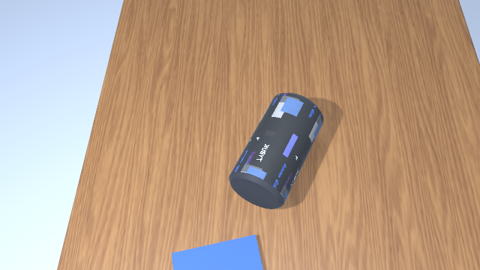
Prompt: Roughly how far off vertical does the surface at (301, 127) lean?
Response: 51°

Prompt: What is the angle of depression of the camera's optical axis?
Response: 55°

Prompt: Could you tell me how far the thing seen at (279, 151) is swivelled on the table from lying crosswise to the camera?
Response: 63°

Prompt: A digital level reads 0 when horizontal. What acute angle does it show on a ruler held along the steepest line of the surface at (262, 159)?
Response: 0°

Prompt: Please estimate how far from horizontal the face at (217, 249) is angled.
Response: 0°

